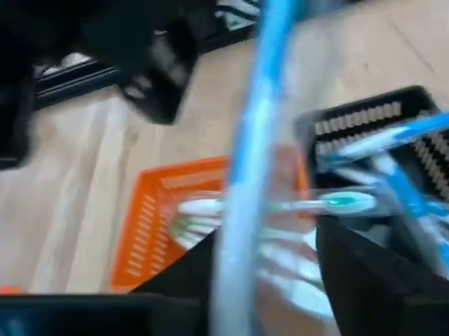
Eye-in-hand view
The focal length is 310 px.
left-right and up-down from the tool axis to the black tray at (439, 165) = Right 0.141 m, down 0.023 m
